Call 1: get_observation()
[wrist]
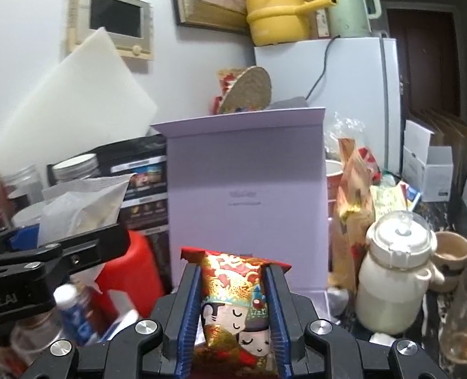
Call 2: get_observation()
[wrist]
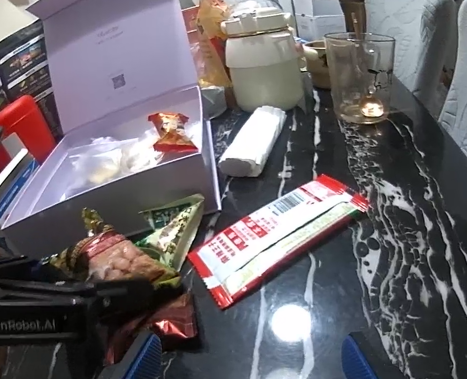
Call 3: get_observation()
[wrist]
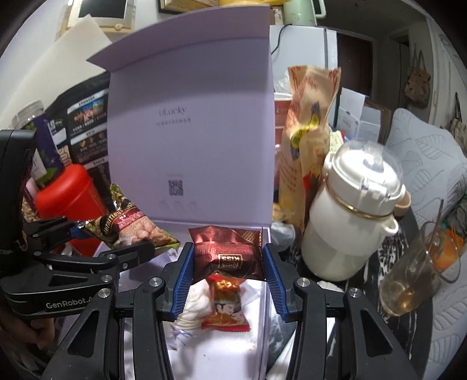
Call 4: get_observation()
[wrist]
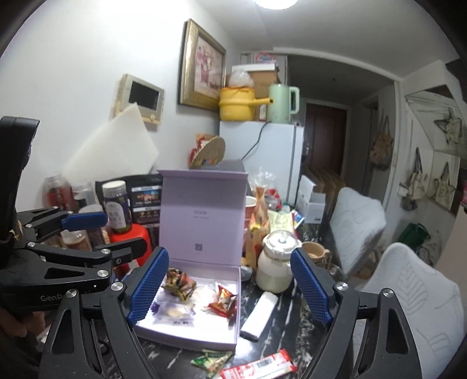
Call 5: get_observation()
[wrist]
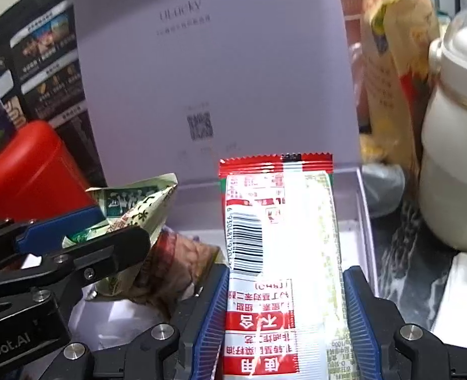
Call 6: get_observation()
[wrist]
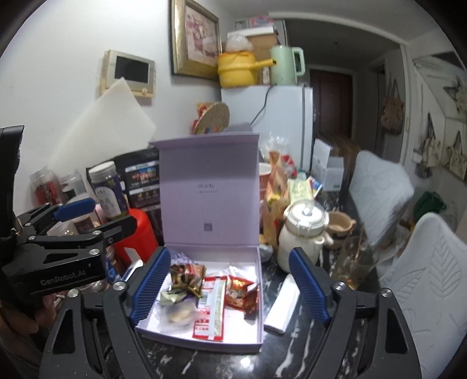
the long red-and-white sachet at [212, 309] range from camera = 0.286 m
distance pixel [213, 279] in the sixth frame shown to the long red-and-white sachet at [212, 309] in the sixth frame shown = 0.070 m
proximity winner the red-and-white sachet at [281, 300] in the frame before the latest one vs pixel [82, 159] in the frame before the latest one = the red-and-white sachet at [281, 300] in the frame before the latest one
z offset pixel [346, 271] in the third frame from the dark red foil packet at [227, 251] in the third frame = 0.053 m
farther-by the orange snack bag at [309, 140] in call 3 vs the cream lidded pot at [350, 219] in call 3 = 0.021 m
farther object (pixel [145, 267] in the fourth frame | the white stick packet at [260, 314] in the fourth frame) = the white stick packet at [260, 314] in the fourth frame
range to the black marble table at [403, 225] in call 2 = 0.201 m
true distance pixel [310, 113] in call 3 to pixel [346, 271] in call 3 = 0.179 m
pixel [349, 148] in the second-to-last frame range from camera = 0.196 m
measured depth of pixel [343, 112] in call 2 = 0.351 m
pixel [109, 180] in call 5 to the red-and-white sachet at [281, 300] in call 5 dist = 0.217 m
